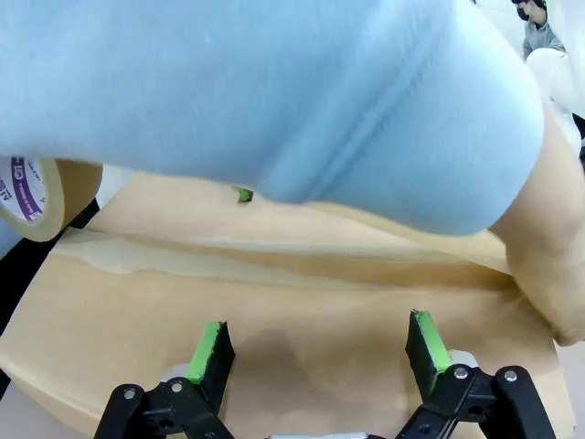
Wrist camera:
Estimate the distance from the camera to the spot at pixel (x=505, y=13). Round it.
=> 7 feet
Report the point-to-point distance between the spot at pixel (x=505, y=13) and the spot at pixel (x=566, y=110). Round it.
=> 10 feet
